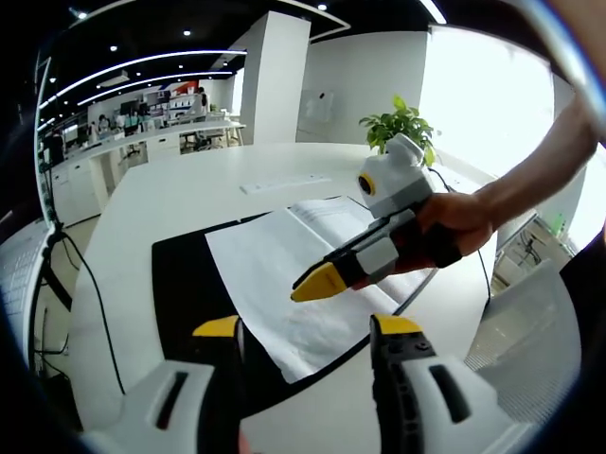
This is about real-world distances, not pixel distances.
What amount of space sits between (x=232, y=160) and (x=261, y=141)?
2.232 meters

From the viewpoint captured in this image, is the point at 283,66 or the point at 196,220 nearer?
the point at 196,220

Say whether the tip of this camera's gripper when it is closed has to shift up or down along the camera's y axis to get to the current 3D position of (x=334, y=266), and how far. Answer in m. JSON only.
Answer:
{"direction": "up", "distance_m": 0.025}

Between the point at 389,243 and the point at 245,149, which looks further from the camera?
the point at 245,149

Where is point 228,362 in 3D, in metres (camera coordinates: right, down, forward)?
(-0.030, 0.054, 0.062)

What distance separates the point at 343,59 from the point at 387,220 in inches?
139.64

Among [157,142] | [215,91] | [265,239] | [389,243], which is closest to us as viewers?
[389,243]

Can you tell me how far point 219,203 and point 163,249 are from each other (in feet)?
0.608

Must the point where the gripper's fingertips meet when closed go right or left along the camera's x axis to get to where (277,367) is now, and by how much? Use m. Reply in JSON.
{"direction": "left", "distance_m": 0.032}

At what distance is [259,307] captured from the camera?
231mm

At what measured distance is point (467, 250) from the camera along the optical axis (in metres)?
0.158

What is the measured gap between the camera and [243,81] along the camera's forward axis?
2.372m

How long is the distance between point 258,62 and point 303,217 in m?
2.813

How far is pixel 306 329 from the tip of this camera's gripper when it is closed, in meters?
0.115

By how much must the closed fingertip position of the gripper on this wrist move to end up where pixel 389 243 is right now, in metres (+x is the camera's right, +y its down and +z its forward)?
(0.067, -0.045, 0.040)

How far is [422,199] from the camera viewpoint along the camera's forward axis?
171 millimetres

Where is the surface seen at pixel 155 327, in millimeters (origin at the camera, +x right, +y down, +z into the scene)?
(-187, 126, 173)

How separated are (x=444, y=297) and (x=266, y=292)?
0.290 m

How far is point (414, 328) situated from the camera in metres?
0.082

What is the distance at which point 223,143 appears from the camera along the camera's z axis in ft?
12.276

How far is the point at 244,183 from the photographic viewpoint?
1.806ft

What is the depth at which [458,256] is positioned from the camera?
0.532ft

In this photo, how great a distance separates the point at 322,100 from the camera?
286.0cm

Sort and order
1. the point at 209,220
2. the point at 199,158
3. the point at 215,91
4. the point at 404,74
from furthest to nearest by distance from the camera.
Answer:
the point at 215,91, the point at 404,74, the point at 199,158, the point at 209,220

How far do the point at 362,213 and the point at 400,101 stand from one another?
0.719m

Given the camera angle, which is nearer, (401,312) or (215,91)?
(401,312)

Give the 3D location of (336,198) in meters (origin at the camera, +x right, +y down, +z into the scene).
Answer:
(0.082, -0.076, 0.515)
